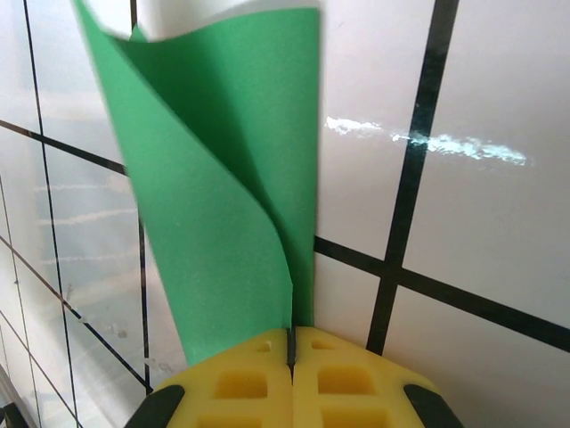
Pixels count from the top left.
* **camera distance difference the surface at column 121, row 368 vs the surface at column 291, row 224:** 95 millimeters
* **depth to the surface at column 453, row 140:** 61 millimeters
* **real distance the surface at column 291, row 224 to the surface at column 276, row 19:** 45 millimeters
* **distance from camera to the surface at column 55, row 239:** 207 millimeters
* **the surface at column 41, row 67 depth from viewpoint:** 171 millimeters
